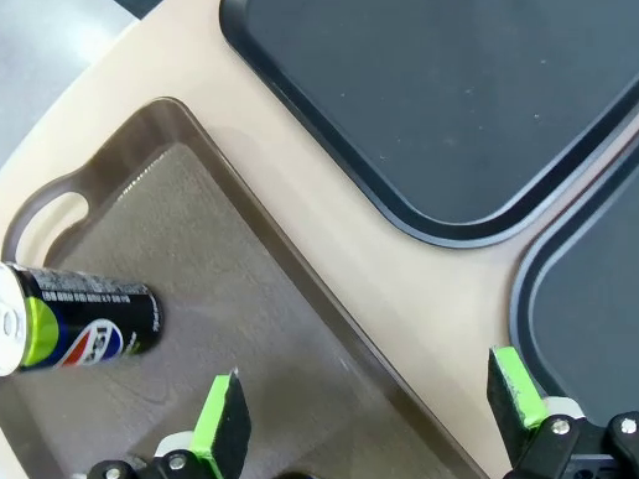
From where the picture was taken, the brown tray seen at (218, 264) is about twenty-seven centimetres away.
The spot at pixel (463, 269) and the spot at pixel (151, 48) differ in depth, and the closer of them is the spot at pixel (463, 269).
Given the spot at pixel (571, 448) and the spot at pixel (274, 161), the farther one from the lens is the spot at pixel (274, 161).
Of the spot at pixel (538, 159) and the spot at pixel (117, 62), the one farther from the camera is the spot at pixel (117, 62).
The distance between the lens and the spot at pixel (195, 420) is twenty-six centimetres.
